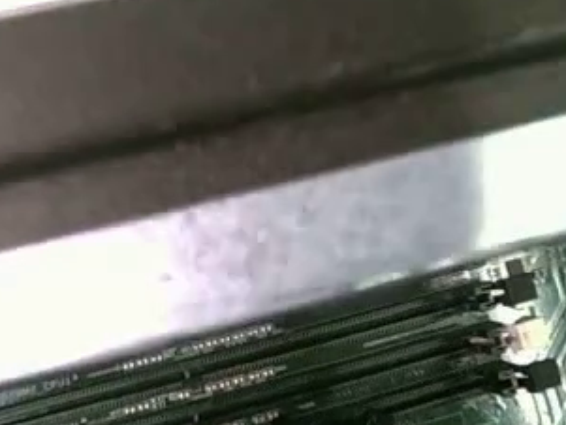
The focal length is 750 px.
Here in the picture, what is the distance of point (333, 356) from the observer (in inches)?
7.31

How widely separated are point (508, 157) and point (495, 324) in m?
0.149

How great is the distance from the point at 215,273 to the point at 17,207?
0.035 feet

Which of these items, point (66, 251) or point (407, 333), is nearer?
point (66, 251)

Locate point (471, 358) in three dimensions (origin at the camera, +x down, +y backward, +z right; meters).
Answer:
(0.036, -0.187, 0.047)

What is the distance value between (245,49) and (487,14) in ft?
0.044

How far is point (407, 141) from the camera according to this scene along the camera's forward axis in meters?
0.040

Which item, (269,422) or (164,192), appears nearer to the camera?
(164,192)

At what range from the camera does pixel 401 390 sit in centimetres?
18.6

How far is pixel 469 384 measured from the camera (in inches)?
7.35

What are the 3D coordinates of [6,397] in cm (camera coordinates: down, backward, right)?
(4.3, -18.0, -6.4)

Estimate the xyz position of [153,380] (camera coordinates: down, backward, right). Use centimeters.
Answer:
(4.0, -18.2, -3.1)

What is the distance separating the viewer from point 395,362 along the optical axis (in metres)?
0.186

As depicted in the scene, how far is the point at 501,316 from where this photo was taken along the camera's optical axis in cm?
18.1

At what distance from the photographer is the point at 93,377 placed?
182 millimetres

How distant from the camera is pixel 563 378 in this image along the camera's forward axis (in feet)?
0.625

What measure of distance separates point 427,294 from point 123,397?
7.8 cm

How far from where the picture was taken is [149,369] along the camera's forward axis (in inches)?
7.19

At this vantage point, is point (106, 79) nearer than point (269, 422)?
Yes
